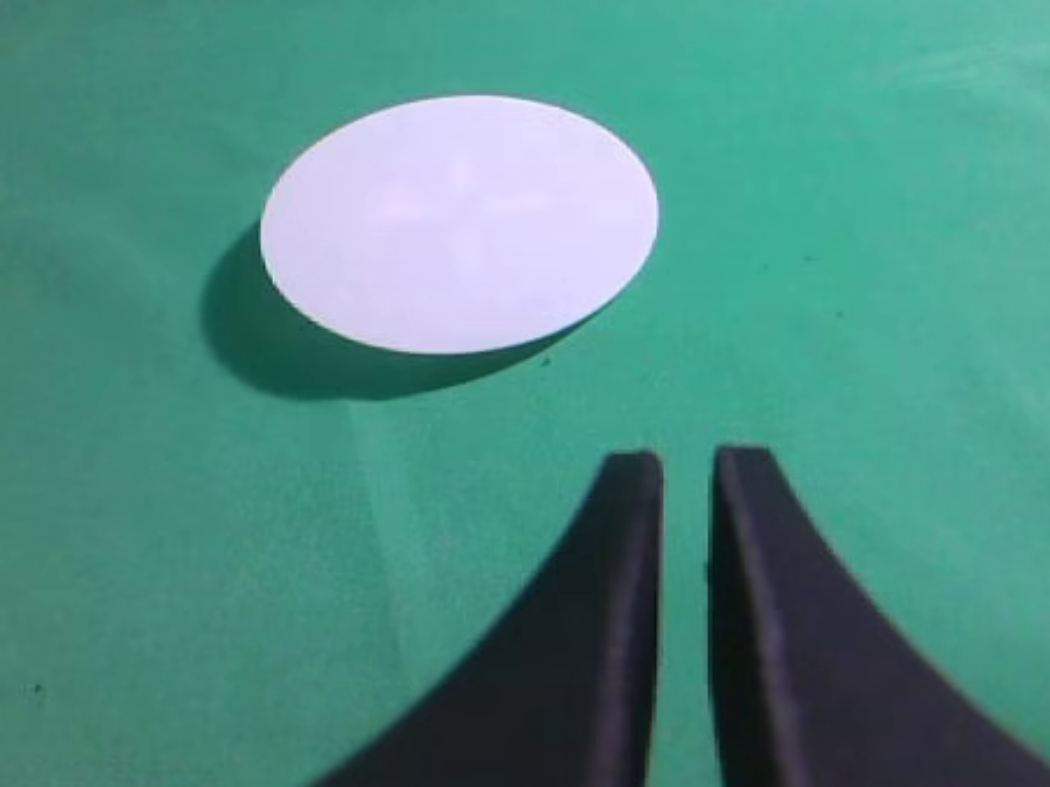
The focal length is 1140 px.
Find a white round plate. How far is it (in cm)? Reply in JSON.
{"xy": [450, 227], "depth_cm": 34.6}
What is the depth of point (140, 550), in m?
0.28
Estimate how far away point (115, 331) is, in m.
0.34
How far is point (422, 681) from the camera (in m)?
0.24
